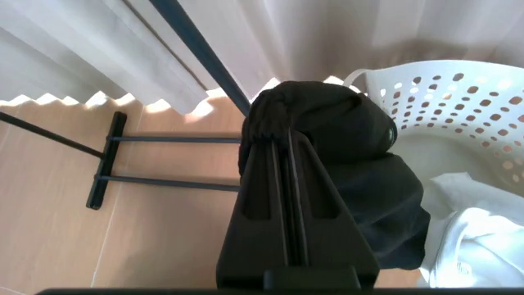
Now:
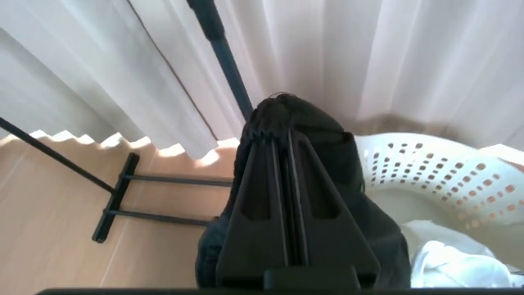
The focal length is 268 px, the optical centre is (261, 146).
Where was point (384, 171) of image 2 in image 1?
[407, 114]
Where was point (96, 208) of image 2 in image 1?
[88, 173]
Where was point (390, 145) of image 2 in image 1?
[417, 80]
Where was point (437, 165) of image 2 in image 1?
[482, 102]
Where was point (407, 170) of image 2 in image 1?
[438, 111]
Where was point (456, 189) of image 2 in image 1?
[505, 132]
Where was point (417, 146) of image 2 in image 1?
[455, 78]
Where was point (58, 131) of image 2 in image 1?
[41, 94]
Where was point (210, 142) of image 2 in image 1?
[199, 93]
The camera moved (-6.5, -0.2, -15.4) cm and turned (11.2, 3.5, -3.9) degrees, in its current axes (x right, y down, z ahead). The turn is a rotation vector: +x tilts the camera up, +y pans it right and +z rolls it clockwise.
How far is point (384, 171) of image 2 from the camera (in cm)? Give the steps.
In image 1: (407, 114)
Lens distortion: small
With the camera's turn undone = (407, 114) rotated by (-11.2, -3.5, 3.9) degrees = (386, 176)
Parallax in y = 176 − 171 = 5 px, too small to triangulate
Depth by eye ≈ 81.9 cm
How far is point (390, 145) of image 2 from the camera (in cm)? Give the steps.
In image 1: (417, 80)
Lens distortion: small
With the camera's turn undone = (417, 80) rotated by (-11.2, -3.5, 3.9) degrees = (395, 144)
Parallax in x = 395 − 390 = 5 px, too small to triangulate
Depth by eye ≈ 71.7 cm
